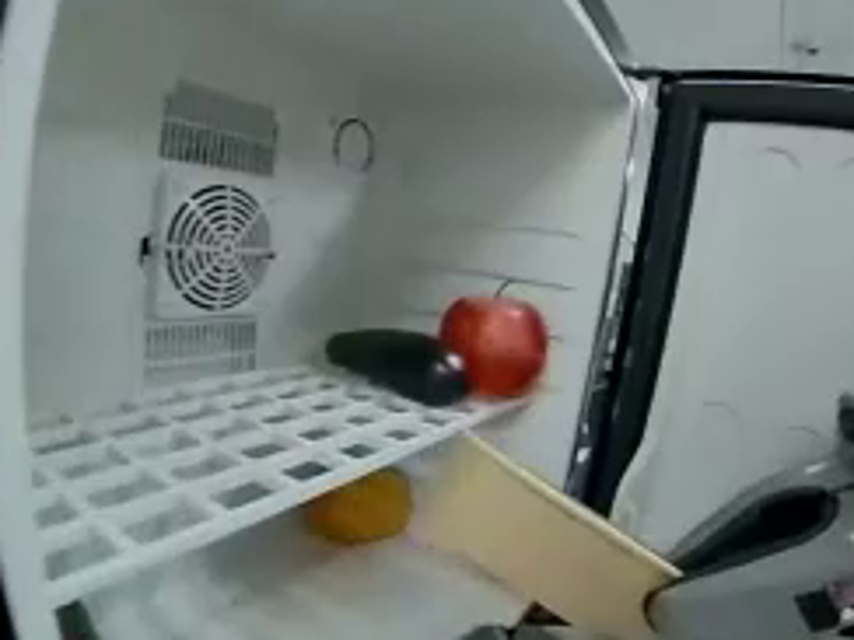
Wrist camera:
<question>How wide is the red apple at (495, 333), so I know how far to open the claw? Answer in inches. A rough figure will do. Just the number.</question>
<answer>3</answer>
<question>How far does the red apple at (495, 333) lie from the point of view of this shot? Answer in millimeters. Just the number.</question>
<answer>351</answer>
